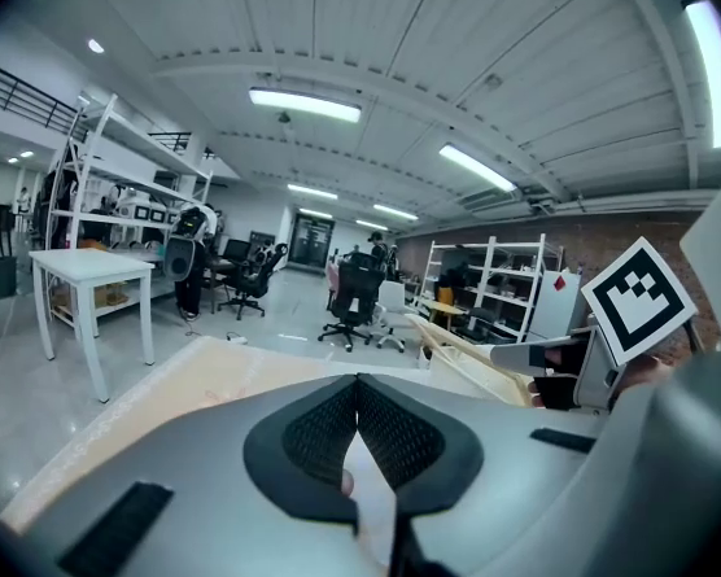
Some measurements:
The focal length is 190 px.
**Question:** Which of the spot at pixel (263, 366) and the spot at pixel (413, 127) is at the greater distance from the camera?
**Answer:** The spot at pixel (413, 127).

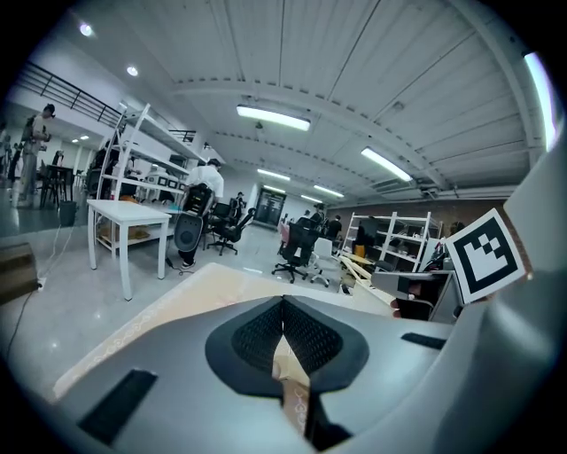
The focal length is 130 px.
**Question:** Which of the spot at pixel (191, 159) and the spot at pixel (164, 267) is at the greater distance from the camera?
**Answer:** The spot at pixel (191, 159).

